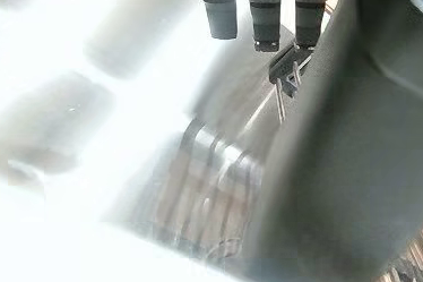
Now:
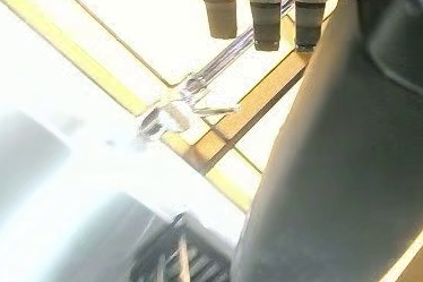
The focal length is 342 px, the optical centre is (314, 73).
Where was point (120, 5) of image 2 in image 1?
out of view
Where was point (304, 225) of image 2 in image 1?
moved
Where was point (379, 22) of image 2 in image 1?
on the gripper
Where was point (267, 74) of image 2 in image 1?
out of view
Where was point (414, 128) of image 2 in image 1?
on the gripper
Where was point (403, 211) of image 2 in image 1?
on the gripper
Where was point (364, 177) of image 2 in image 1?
on the gripper
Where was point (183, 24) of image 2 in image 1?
out of view
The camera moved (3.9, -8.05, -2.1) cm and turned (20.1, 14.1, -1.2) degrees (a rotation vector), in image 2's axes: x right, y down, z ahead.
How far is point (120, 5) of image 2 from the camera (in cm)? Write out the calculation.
Same point in image 1: out of view, so can't triangulate
Depth ≈ 60.4 cm
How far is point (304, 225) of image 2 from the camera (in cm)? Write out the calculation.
Same point in image 1: it moved, so can't triangulate
Depth ≈ 8.0 cm
